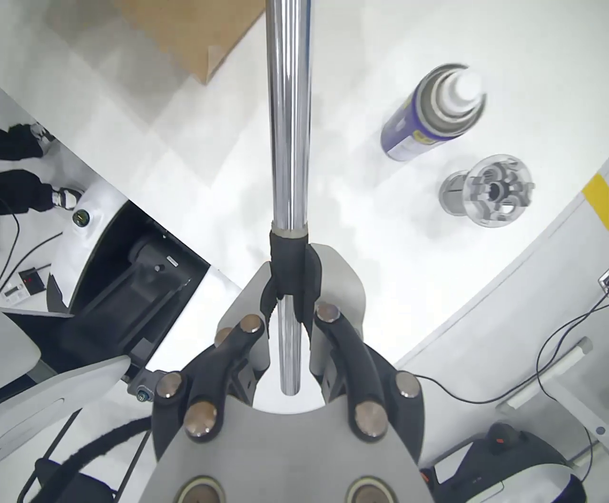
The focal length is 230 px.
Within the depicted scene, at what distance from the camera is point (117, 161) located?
0.265 metres

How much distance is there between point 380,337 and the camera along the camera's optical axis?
0.275m

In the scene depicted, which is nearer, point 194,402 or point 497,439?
point 194,402

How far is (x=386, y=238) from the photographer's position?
252 mm

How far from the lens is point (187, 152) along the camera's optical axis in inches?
10.08

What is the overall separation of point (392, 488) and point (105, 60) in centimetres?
41.1

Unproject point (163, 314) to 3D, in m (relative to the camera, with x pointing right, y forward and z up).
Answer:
(-0.389, 0.661, -0.191)

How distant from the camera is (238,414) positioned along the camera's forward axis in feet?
0.187

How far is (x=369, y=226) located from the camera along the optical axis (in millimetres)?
252

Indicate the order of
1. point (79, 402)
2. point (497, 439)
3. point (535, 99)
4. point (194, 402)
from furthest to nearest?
1. point (497, 439)
2. point (79, 402)
3. point (535, 99)
4. point (194, 402)

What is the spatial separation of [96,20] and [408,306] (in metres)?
0.496

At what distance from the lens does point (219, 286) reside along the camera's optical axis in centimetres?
61.4

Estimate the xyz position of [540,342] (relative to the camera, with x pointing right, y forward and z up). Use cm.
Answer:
(100.3, 86.5, -38.1)

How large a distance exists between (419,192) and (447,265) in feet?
0.286

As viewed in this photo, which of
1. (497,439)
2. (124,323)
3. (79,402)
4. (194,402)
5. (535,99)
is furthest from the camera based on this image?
(497,439)

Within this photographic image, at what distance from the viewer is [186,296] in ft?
2.162

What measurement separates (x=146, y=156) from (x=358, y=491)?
329mm

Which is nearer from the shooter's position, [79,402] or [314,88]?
[314,88]

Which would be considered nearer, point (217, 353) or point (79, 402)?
point (217, 353)

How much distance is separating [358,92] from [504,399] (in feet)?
4.498

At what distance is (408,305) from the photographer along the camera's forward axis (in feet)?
0.864

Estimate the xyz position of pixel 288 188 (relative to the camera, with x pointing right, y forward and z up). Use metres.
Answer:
(-0.004, 0.096, 0.025)

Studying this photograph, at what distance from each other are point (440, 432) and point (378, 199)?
1307mm
